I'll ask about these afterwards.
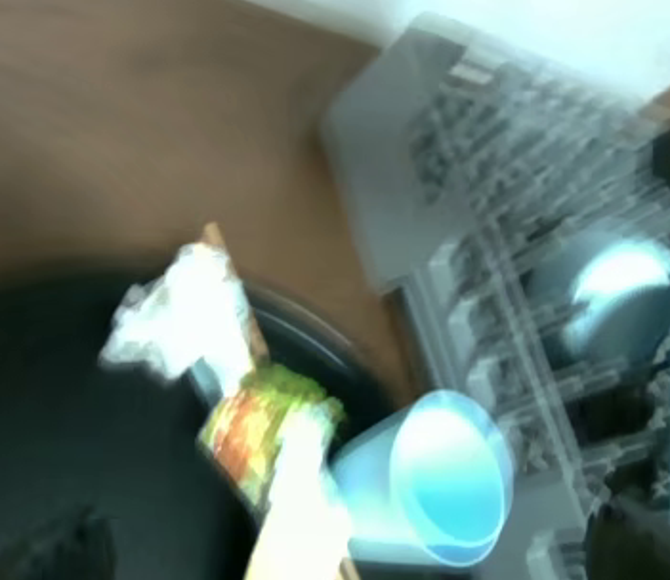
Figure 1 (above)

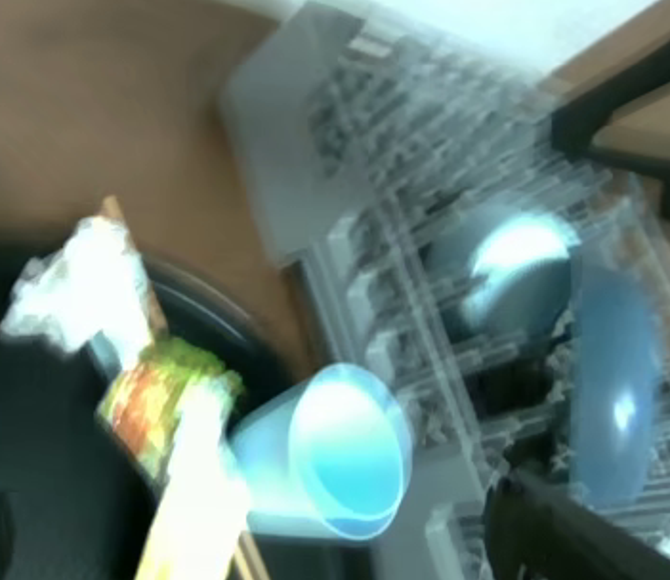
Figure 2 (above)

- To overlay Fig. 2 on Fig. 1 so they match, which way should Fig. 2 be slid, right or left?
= right
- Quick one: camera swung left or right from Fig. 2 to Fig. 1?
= left
